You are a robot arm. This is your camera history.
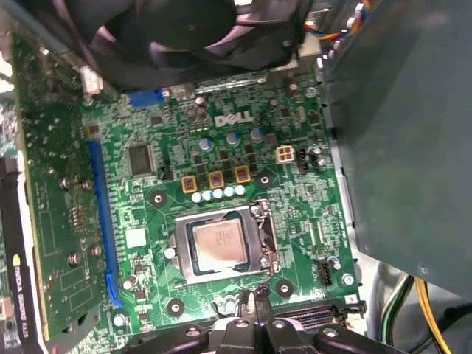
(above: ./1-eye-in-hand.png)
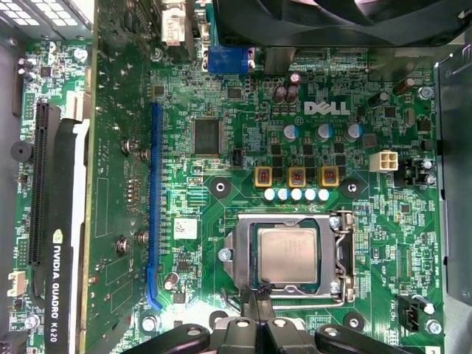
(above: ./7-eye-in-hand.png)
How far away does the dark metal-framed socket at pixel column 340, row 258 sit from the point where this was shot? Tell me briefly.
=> About 6.4in from the camera.
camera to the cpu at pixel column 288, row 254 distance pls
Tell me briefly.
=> Depth: 6.3in.
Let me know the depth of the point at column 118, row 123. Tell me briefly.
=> Close to 4.6in.
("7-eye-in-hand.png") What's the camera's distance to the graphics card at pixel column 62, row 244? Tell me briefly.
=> 3.8in.
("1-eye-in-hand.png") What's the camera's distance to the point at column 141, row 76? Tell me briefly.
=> I'd say 5.8in.
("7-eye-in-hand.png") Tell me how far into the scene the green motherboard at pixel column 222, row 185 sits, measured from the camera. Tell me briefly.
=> 6.6in.
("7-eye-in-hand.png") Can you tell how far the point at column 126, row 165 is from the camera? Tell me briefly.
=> Around 4.9in.
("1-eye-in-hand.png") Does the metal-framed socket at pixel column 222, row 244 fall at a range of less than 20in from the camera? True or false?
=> true
